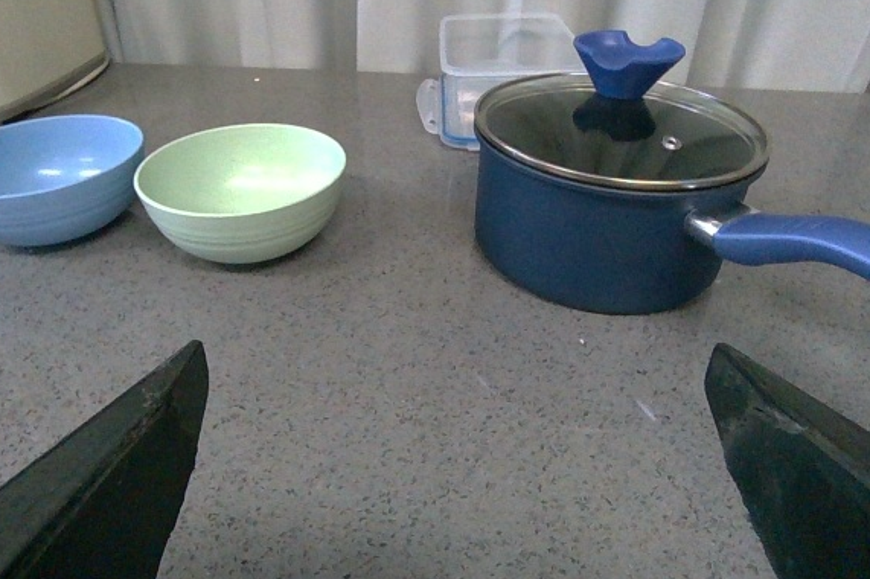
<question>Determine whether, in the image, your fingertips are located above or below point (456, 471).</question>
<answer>In the image, the fingertips are above point (456, 471).</answer>
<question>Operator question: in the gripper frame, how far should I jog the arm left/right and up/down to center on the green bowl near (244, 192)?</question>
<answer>The gripper should go 119 mm to the left and 134 mm down.</answer>
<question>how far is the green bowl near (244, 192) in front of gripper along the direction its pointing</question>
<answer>318 mm.</answer>
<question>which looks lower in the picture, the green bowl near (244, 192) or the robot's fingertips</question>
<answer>In the picture, the robot's fingertips appear lower than the green bowl near (244, 192).</answer>
